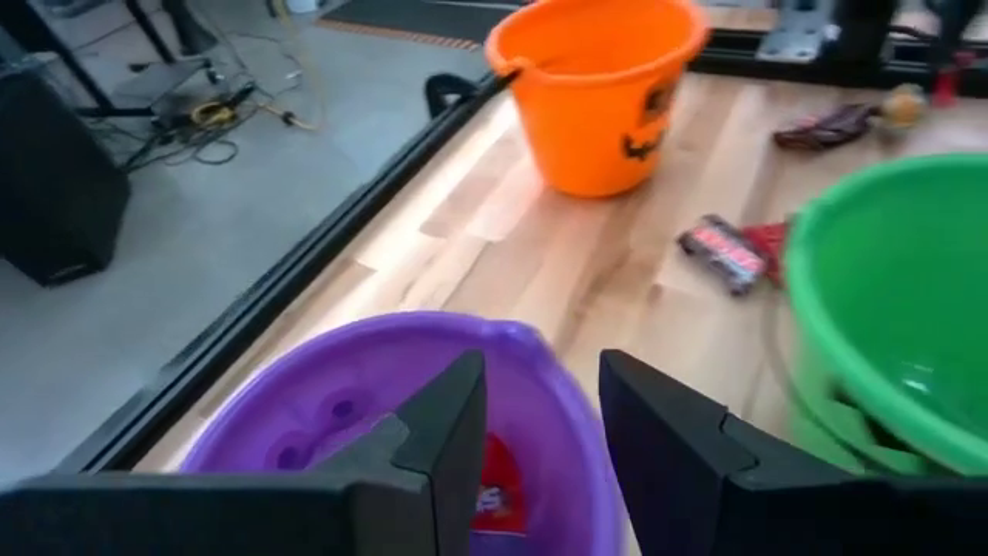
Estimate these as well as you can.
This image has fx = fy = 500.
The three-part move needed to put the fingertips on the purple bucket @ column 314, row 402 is 3.8 in left, 3.0 in down and 4.0 in forward.
